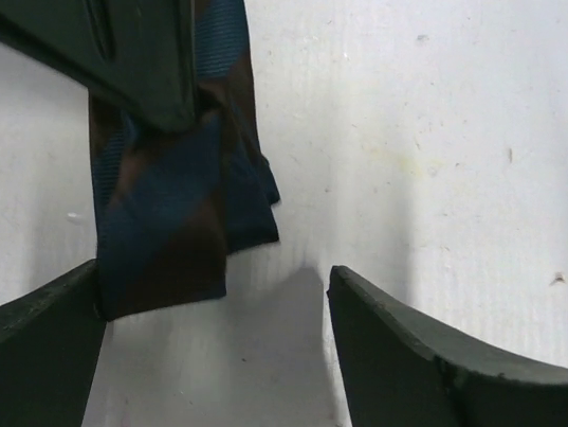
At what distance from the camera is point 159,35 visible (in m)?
0.12

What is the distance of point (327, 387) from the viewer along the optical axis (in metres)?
0.16

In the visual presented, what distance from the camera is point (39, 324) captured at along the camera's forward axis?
91mm

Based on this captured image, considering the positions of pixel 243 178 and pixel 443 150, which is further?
pixel 443 150

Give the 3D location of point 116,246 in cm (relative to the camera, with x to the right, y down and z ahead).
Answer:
(-4.9, 1.0, 12.9)

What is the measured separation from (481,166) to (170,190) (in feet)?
0.40

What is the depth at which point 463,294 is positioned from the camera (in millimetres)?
176

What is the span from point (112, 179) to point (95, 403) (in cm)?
7.3

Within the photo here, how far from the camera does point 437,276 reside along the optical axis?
0.572ft

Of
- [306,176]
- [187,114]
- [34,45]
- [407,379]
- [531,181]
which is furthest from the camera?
[531,181]

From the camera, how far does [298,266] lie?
0.536 feet

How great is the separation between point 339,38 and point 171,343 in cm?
13.0

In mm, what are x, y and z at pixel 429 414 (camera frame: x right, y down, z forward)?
(23, 32, 74)

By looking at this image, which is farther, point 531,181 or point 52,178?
point 531,181

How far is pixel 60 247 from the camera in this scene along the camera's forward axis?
0.479 feet

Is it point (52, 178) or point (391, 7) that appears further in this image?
point (391, 7)

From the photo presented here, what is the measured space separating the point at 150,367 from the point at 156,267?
0.04 metres

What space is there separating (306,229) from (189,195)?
0.05m

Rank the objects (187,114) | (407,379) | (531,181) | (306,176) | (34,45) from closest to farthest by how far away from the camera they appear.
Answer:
(407,379) < (34,45) < (187,114) < (306,176) < (531,181)

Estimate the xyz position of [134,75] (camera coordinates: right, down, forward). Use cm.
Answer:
(-4.1, -3.8, 12.2)

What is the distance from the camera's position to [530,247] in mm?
185

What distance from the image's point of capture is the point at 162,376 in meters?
0.15

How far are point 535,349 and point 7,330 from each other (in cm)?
17.7
